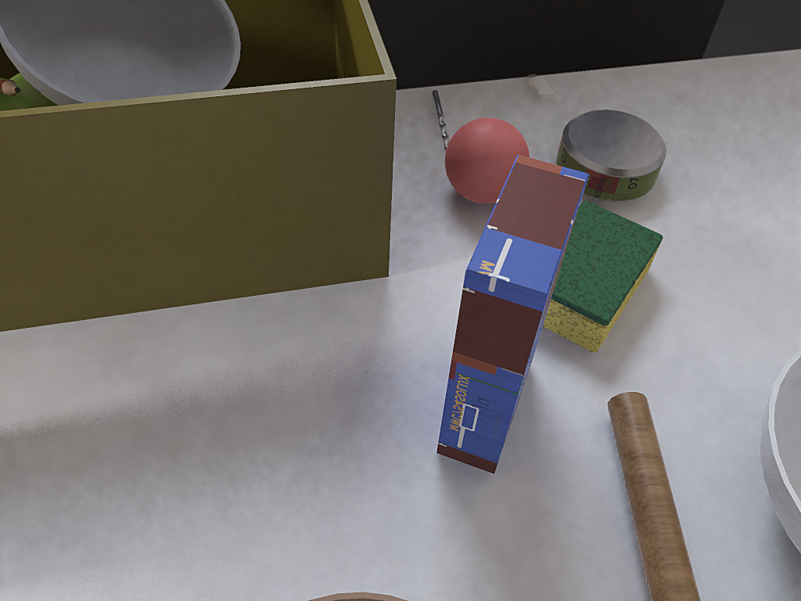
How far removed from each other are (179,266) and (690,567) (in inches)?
14.15

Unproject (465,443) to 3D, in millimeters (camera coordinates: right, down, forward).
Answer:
(39, 84, 440)

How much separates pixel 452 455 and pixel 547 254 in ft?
0.557

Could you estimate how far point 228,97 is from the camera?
407 mm

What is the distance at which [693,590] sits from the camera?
15.40 inches

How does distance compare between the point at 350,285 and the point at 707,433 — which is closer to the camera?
the point at 707,433

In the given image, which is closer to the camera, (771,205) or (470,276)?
(470,276)

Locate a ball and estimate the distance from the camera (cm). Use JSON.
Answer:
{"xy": [483, 158], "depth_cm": 55.7}

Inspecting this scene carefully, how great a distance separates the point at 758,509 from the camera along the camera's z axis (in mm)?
447

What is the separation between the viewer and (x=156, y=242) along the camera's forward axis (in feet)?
1.565

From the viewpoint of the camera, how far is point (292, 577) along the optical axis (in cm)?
41.1

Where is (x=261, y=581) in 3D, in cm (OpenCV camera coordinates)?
(-7.6, 15.4, 40.9)

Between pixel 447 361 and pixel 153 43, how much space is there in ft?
0.967

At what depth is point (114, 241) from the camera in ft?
1.536

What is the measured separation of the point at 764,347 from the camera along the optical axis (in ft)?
1.720

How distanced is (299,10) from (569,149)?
0.792ft

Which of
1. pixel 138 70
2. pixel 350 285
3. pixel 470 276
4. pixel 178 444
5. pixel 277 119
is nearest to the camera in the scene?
pixel 470 276

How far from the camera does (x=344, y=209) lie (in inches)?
19.30
